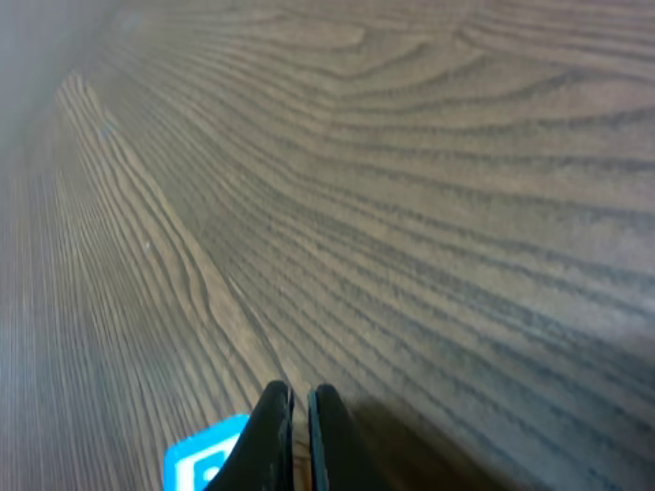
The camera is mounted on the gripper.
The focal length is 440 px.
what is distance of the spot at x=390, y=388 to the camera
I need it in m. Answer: I'd say 0.117 m.
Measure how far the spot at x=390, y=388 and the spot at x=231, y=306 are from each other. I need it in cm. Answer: ~7.4 cm
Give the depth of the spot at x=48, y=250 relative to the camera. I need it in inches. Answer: I'd say 12.0 in.
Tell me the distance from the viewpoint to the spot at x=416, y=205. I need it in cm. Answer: The depth is 13.9 cm.
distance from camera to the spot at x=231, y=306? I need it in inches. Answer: It's about 6.6 in away.
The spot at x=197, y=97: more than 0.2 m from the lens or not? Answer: Yes.
